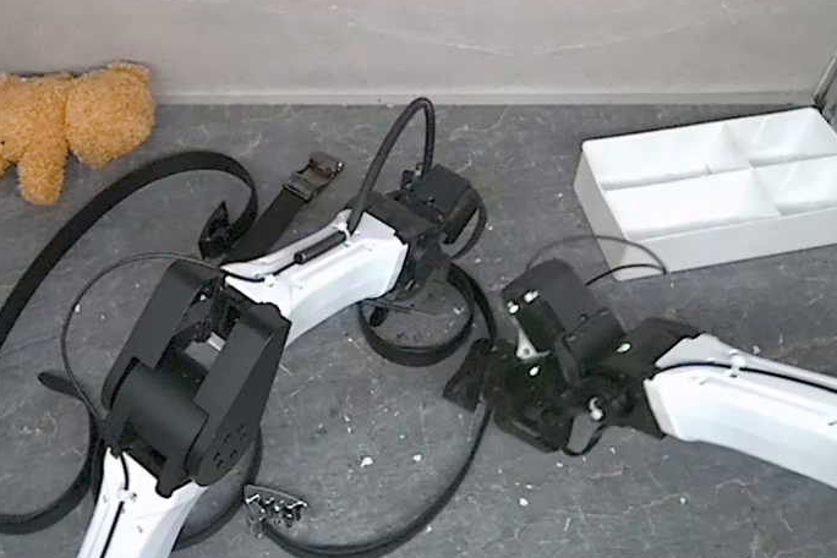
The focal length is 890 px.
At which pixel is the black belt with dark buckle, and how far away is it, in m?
(240, 233), 1.073 m
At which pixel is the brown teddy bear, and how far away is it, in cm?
(94, 115), 108.1 cm
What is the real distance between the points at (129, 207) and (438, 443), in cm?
48.6
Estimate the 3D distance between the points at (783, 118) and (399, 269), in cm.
64.7
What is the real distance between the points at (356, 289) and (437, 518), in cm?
31.2
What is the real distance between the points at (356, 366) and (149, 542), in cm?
39.7
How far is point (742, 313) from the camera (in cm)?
102.3
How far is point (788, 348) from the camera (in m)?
1.001
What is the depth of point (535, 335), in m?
0.733
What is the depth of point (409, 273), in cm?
75.6
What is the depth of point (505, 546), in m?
0.858
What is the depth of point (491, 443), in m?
0.908
